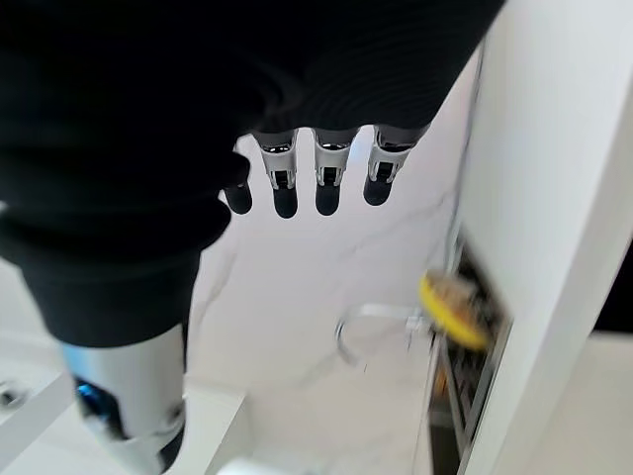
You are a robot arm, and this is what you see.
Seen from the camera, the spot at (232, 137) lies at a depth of 6 cm.
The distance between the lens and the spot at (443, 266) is 83 cm.
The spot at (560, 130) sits 31 cm from the camera.
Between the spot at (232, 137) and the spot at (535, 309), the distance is 38 cm.
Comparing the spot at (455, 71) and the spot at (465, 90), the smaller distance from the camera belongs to the spot at (455, 71).
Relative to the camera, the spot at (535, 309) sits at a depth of 33 cm.
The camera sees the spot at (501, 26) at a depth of 53 cm.
